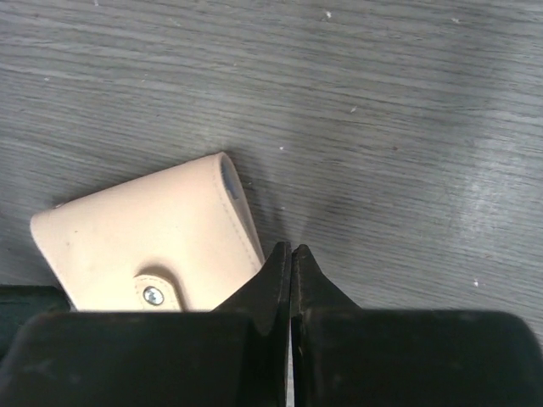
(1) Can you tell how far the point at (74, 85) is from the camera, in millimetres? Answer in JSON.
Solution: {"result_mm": 170}
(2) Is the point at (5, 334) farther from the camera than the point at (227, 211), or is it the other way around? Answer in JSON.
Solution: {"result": "point at (5, 334)"}
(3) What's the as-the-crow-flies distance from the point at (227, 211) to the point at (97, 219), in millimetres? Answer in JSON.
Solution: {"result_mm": 62}
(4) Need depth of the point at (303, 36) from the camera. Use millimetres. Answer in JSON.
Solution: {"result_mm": 138}
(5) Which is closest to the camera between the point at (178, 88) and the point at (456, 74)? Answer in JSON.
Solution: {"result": "point at (456, 74)"}
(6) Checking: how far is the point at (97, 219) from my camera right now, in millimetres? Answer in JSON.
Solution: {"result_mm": 165}
